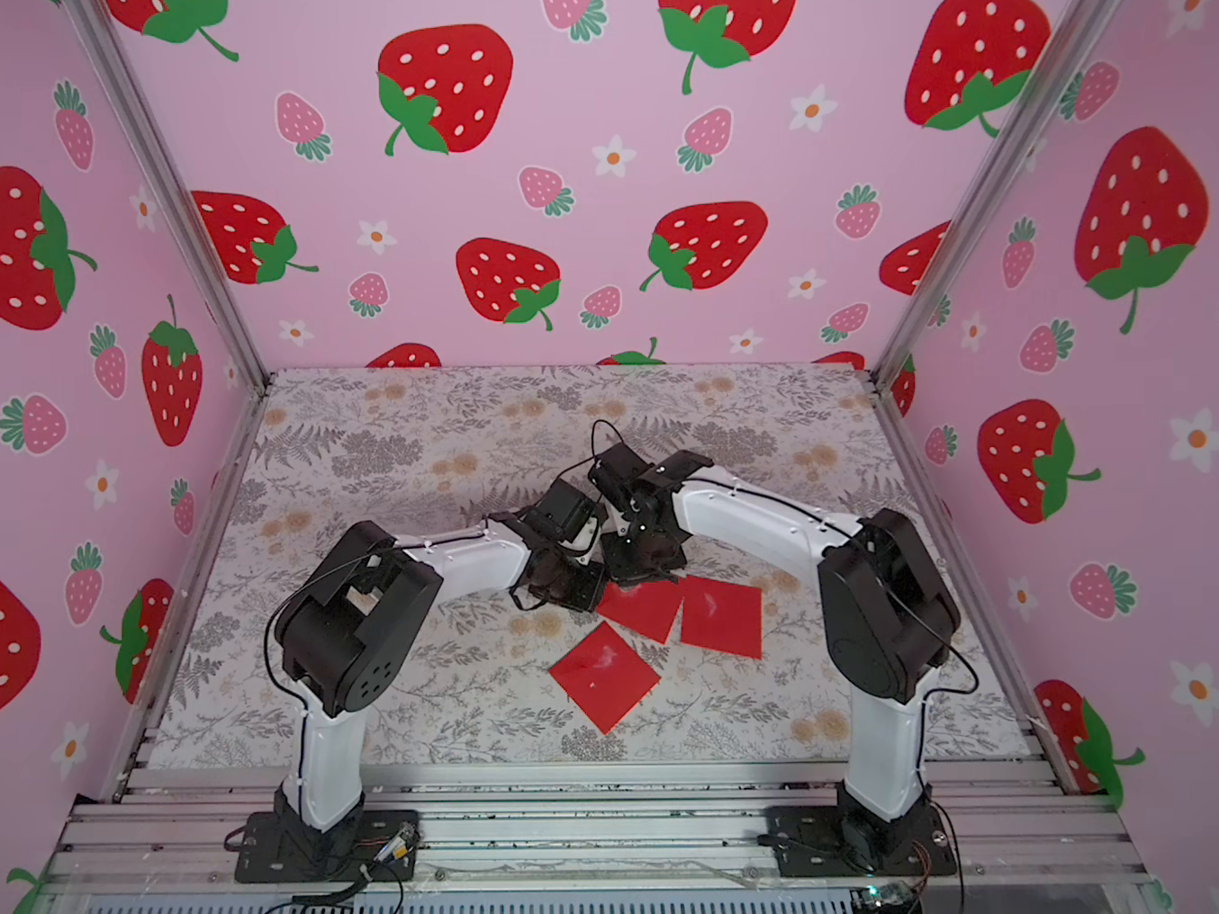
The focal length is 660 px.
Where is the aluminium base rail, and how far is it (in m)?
(506, 849), 0.763 m
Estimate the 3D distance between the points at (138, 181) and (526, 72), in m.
0.561
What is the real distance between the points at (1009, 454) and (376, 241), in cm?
100.5
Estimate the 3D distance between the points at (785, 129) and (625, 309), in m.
0.373
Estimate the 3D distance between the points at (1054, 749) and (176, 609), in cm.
124.7
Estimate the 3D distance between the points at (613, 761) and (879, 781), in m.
0.312
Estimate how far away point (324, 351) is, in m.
1.230
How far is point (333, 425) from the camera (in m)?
1.169
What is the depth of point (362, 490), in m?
1.078
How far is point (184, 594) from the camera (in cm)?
101.1
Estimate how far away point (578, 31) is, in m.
0.838
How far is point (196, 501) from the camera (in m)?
1.060
